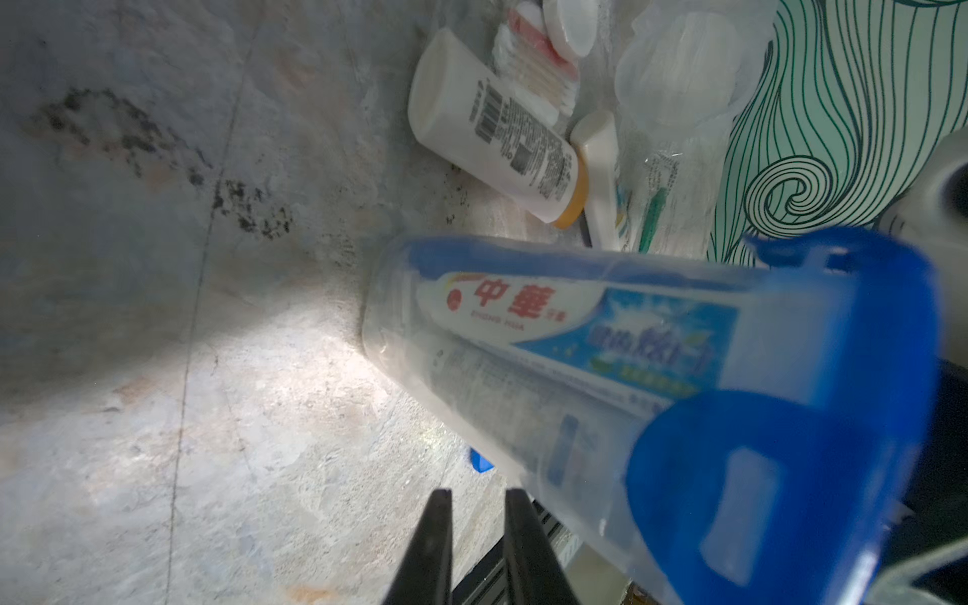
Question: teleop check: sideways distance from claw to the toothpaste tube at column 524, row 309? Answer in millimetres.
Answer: right by 12

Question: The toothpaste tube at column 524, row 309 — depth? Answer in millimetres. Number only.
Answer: 87

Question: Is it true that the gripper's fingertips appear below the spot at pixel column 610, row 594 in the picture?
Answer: no

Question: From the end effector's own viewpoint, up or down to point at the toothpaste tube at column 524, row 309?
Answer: up

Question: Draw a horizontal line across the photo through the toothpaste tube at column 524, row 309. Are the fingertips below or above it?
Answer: below

